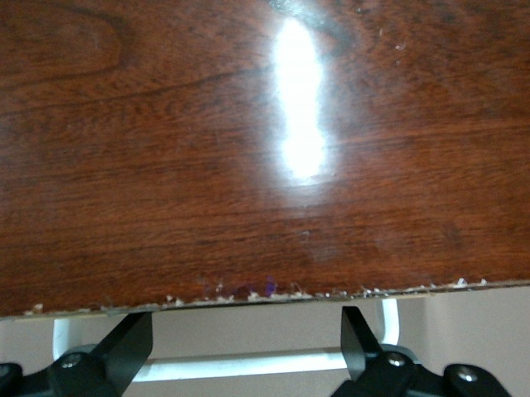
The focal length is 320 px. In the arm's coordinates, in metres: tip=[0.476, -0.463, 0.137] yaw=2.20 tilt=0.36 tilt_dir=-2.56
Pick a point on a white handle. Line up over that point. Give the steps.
White handle: pixel (248, 365)
Spot straight below the gripper: (255, 307)
Gap right in the image ≈ 0.001 m
Gap up in the image ≈ -0.018 m
Image right, in the arm's axes = (cos(yaw), sin(yaw)) = (cos(2.20), sin(2.20)) = (-0.589, 0.808)
Image up, in the arm's axes = (-sin(yaw), cos(yaw)) = (-0.808, -0.589)
Move = gap right × image right + gap up × image up = 0.001 × (-0.589, 0.808) + (-0.018) × (-0.808, -0.589) = (0.014, 0.011) m
Goal = tip + move = (0.476, -0.463) + (0.014, 0.011) = (0.490, -0.452) m
Distance to move = √(0.014² + 0.011²) = 0.018 m
Lined up already (within 0.02 m)? 0.018 < 0.02, so yes
